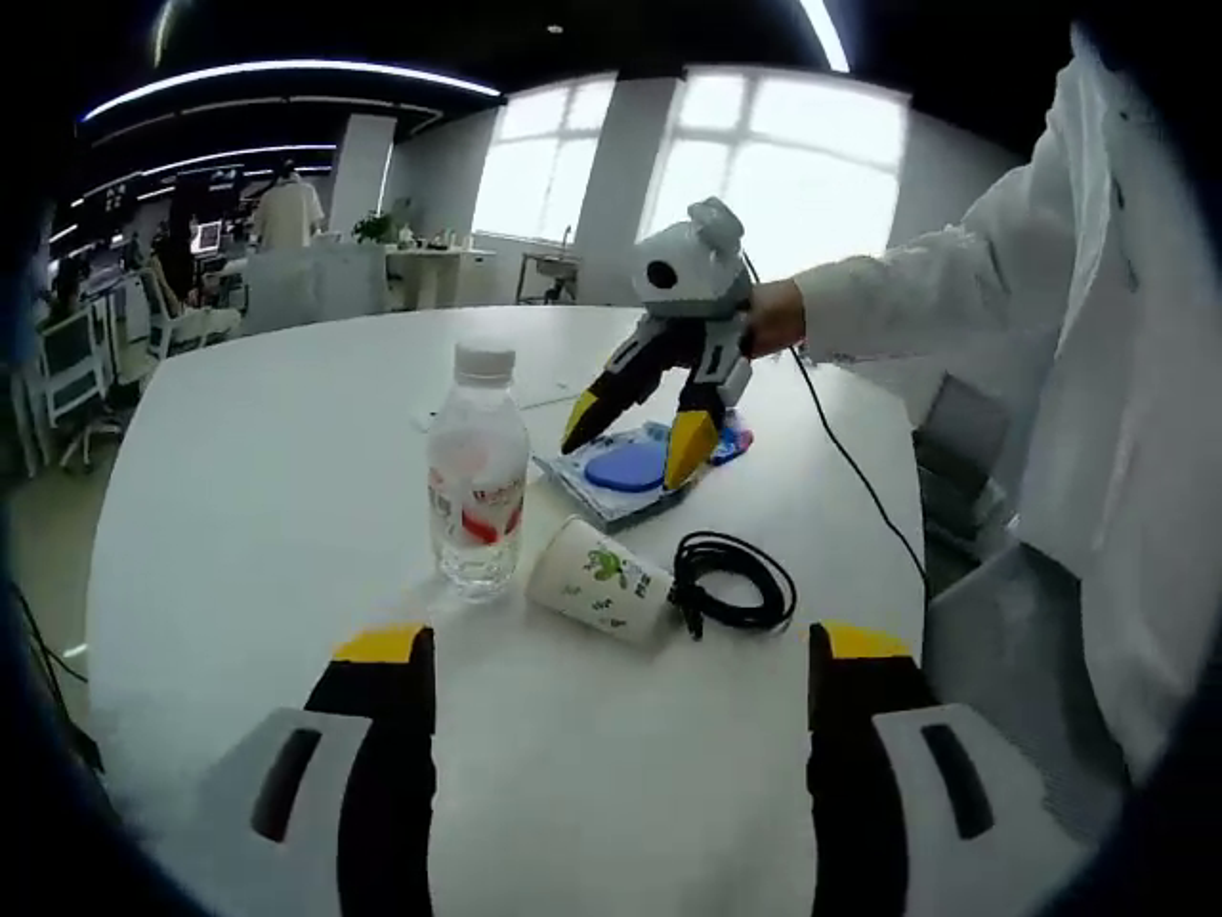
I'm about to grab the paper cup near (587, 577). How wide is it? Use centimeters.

around 5.6 cm

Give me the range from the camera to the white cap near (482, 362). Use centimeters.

around 18.6 cm

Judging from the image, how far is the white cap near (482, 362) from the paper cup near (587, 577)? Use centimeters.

around 14.0 cm

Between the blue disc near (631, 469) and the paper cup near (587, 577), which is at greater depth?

the blue disc

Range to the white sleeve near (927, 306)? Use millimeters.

around 237 mm

